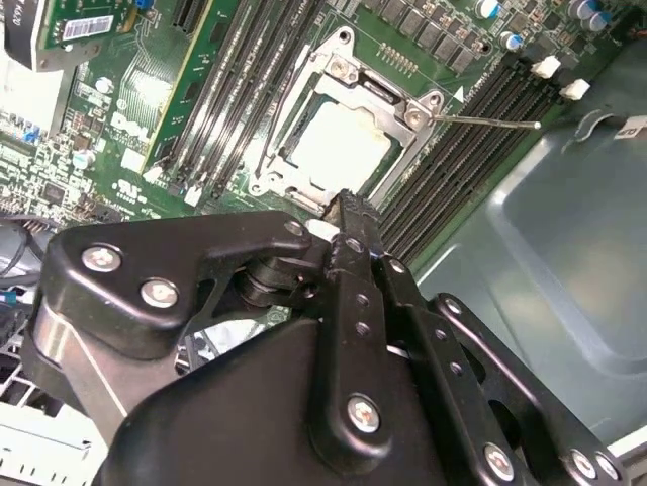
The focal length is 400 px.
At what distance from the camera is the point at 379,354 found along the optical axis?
78 mm

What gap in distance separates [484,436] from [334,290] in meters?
0.041

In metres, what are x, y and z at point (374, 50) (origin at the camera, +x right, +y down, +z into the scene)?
(0.026, -0.093, 0.194)

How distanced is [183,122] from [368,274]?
0.472 feet

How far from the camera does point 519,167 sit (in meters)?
0.226

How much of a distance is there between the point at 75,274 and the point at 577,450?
4.02 inches

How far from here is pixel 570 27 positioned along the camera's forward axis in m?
0.189

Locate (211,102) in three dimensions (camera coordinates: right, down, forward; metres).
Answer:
(-0.056, -0.071, 0.205)

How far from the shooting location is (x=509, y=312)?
7.36 inches

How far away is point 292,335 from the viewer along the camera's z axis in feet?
0.264

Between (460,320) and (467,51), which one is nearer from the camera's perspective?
(460,320)

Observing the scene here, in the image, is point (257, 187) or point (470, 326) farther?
point (257, 187)

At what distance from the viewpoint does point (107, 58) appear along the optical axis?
0.644 feet

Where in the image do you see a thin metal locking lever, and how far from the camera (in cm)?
(485, 122), 20.6 cm

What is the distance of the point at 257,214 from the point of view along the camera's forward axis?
11.0cm

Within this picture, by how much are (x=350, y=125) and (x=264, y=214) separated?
0.373ft

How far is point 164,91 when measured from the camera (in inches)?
8.07

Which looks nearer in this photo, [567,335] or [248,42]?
[567,335]
